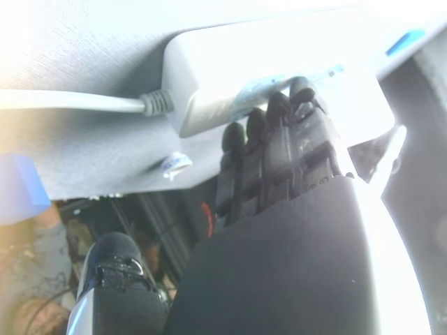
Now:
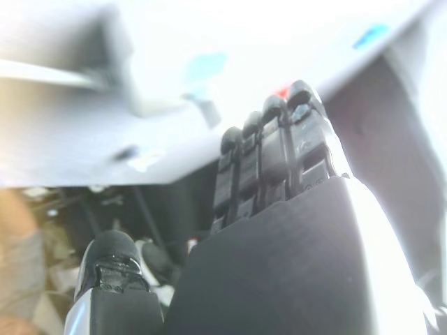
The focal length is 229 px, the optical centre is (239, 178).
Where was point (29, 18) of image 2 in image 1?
[93, 52]
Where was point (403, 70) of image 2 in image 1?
[435, 74]
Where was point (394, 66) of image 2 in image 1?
[425, 69]
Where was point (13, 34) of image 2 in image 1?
[75, 68]
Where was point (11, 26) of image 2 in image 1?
[74, 61]
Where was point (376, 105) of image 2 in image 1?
[405, 109]
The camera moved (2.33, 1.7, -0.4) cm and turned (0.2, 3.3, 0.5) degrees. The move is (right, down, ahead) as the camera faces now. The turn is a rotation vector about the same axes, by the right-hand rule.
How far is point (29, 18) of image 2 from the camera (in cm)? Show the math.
In image 1: (93, 52)
Lens distortion: too large to triangulate
Depth ~ 9.3 cm
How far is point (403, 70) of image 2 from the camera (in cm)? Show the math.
In image 1: (435, 74)
Lens distortion: small
Without the rotation = (435, 74) rotated by (-0.2, -3.3, -0.5) degrees = (412, 78)
Parallax in x = 412 - 403 = 9 px, too small to triangulate
Depth ~ 53.3 cm
